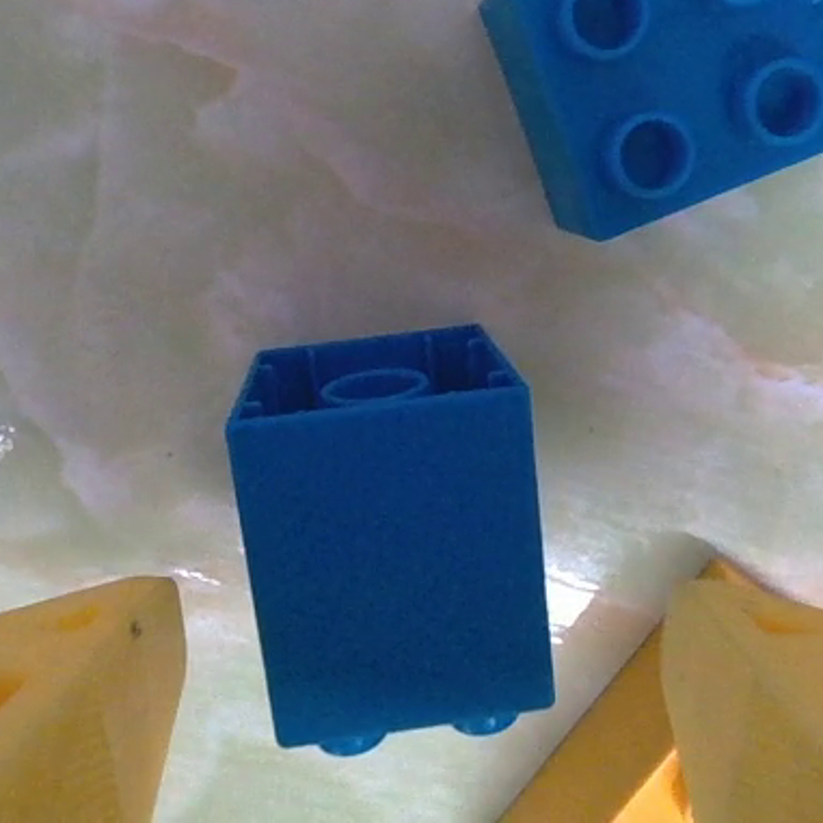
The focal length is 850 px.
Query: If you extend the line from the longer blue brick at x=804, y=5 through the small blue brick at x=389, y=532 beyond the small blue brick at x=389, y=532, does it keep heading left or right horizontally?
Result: Left.
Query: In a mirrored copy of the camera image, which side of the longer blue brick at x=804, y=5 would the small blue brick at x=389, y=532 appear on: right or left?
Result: Right.
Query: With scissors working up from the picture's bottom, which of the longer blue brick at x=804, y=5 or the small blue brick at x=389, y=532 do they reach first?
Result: The small blue brick.
